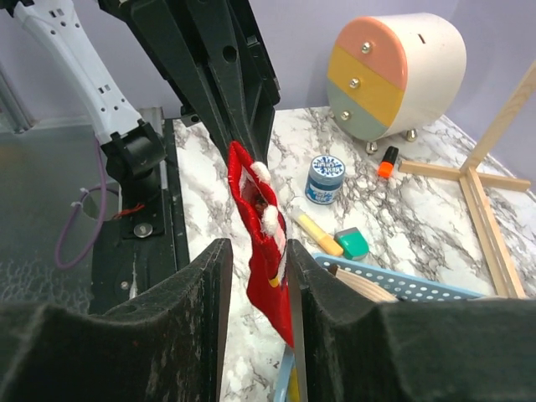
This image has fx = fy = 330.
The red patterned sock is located 37 mm from the end effector's fingertips.
